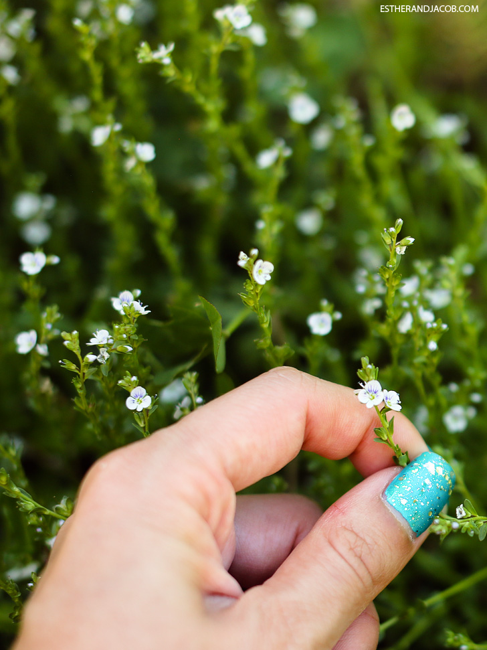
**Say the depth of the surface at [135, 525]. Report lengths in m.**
about 0.185 metres

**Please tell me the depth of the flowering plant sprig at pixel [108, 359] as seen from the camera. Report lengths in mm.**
about 233 millimetres

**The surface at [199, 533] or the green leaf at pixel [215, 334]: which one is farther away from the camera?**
the green leaf at pixel [215, 334]

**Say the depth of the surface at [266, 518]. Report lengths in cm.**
about 23.6 centimetres

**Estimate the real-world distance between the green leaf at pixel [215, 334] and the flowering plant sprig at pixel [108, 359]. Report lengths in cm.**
about 3.1 centimetres

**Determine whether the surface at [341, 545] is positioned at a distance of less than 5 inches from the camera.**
no

